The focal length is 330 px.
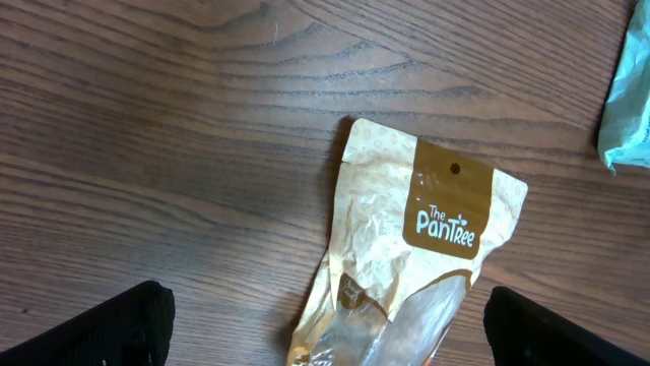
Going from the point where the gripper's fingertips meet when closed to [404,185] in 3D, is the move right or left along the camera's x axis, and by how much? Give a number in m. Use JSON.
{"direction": "right", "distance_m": 0.048}

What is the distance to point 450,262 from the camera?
21.2 centimetres

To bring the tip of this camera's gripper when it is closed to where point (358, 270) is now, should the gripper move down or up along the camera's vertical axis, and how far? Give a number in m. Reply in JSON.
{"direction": "down", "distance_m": 0.020}

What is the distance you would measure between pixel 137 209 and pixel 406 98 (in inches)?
7.23

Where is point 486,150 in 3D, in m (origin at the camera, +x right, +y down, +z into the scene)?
(0.116, -0.024, 0.236)

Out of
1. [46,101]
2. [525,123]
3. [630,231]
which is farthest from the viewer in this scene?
[630,231]

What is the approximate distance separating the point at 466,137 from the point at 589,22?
4.52 inches

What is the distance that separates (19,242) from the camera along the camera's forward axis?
0.19 metres

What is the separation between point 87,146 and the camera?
0.615 feet

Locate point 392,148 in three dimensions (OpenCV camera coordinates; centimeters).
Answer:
(4.0, -2.1, 20.1)

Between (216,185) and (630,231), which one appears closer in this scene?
(216,185)

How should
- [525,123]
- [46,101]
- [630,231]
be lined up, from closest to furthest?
[46,101] → [525,123] → [630,231]

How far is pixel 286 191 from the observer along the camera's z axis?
0.22m

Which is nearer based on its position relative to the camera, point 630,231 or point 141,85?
point 141,85

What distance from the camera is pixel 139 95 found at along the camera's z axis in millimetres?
186

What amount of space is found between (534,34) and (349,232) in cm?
18.2

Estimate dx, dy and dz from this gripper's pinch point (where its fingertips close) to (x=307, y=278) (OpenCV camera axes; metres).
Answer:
(-0.013, 0.034, 0.140)

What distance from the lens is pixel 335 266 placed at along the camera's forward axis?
22.2 cm

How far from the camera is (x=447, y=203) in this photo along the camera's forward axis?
20.7 cm

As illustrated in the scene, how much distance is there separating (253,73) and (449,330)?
0.25 m

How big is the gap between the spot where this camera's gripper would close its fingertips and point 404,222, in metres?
0.11

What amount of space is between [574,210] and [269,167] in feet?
0.81

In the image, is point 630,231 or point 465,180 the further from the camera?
point 630,231

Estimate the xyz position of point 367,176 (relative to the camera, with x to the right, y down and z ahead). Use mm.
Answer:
(24, -4, 196)

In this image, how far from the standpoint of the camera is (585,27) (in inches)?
8.88

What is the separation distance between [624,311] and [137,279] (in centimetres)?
42.0

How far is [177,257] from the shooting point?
0.21 m
